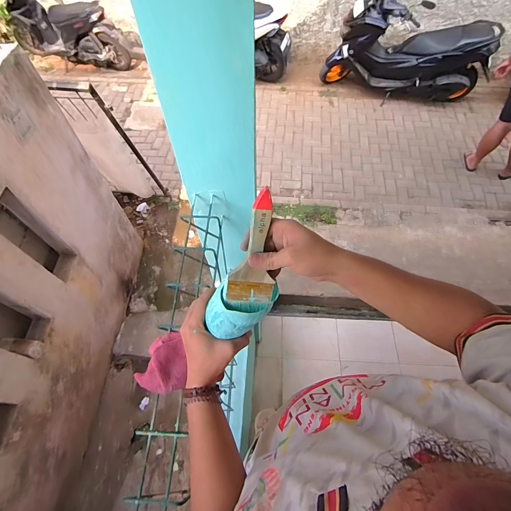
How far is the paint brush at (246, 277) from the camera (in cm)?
39.8
